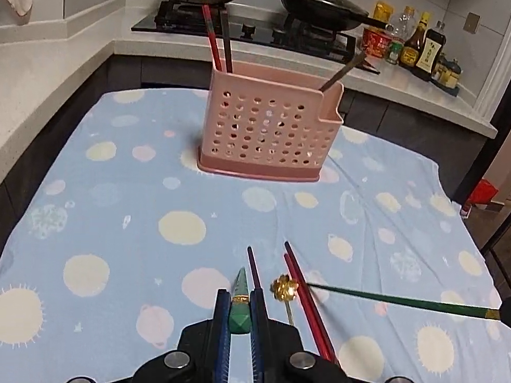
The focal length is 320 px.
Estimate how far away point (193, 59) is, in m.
0.730
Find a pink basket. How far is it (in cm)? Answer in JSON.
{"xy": [272, 124], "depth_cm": 39.6}
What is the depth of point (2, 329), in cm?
22.3
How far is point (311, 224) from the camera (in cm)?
40.4
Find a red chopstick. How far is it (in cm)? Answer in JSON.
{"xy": [206, 10], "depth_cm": 34.5}
